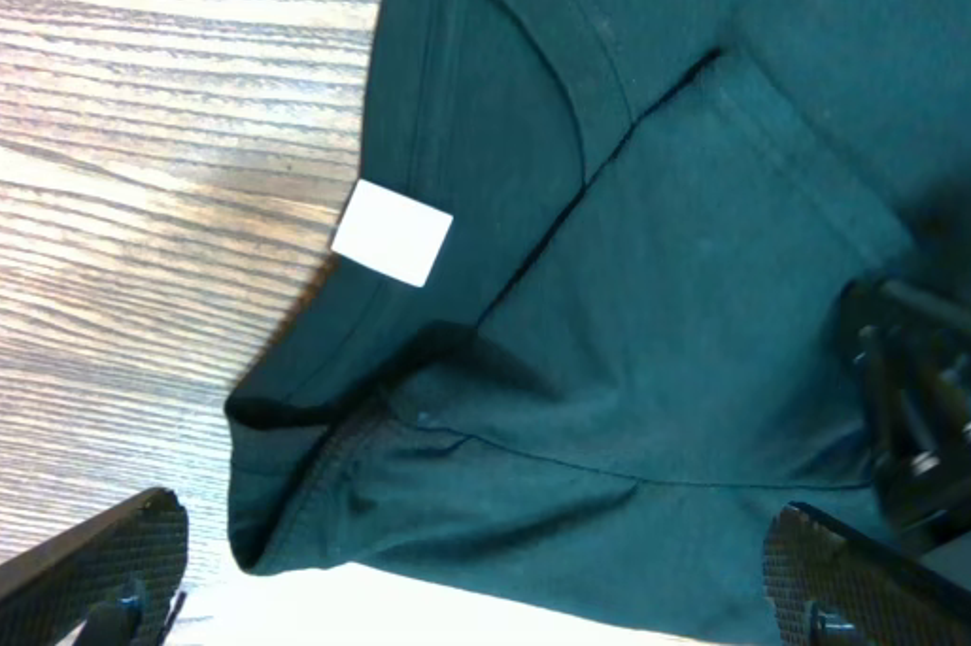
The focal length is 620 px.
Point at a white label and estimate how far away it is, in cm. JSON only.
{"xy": [391, 231], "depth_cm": 21.6}
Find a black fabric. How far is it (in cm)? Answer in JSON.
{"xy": [701, 138], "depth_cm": 21.9}
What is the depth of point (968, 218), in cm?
23.7
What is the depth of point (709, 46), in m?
0.210
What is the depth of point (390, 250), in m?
0.218
